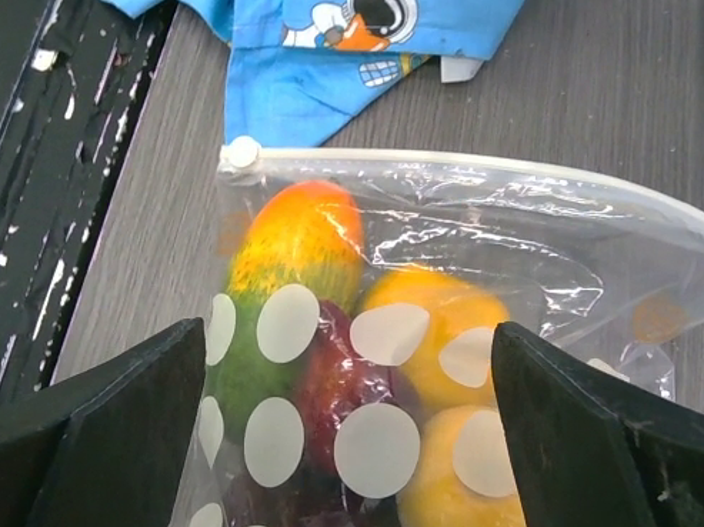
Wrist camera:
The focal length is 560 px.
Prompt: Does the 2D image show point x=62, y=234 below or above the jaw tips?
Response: above

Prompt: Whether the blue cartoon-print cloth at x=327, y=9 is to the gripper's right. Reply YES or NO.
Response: NO

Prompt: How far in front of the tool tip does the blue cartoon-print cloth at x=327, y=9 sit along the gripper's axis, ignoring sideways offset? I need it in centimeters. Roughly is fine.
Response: 21cm

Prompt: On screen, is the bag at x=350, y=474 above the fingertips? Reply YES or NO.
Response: NO

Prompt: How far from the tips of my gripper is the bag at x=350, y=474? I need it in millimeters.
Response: 55mm

